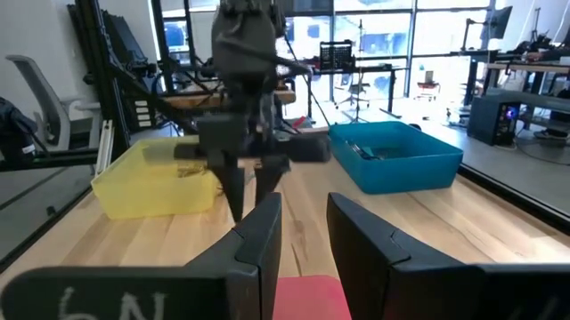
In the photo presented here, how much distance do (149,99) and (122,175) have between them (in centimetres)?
26.8

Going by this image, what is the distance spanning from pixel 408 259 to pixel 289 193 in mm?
466

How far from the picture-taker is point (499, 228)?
15.61 inches

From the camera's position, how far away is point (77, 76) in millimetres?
3120

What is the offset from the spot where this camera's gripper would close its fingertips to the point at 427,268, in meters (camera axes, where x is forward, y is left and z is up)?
(-0.055, -0.016, -0.002)

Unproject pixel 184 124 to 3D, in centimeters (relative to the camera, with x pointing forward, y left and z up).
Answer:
(72.4, 25.1, 8.9)

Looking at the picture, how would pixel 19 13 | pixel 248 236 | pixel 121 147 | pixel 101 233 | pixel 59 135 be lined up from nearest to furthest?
pixel 248 236 → pixel 101 233 → pixel 121 147 → pixel 59 135 → pixel 19 13

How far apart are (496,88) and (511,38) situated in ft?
2.08

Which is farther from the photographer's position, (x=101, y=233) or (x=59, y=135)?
(x=59, y=135)

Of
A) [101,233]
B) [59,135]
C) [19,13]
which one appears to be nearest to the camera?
[101,233]

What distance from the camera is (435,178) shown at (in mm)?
502

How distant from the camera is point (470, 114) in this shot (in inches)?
129.68

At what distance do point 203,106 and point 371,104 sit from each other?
2.85 meters

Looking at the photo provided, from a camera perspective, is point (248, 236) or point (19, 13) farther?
point (19, 13)

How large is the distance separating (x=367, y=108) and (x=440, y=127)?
3.121ft

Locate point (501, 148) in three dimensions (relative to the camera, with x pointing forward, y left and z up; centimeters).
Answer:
(291.5, -221.2, 10.7)

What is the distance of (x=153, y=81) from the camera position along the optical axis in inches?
86.93

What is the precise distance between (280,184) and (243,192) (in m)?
0.20

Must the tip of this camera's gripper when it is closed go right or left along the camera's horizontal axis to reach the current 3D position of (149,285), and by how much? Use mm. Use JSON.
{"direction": "left", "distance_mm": 26}

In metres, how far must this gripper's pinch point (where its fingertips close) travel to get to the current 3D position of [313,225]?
0.33

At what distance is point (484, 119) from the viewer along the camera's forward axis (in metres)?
3.10

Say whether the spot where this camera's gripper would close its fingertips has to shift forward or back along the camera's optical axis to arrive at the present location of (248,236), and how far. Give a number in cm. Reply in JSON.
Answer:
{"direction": "back", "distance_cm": 3.9}

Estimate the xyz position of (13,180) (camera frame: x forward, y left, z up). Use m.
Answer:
(2.486, 2.356, -0.188)

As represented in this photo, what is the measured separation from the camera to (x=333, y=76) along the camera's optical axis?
12.685 feet

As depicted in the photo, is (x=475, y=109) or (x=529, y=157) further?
(x=475, y=109)

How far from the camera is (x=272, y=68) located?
273 millimetres

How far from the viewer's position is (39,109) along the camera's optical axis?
231.3 cm
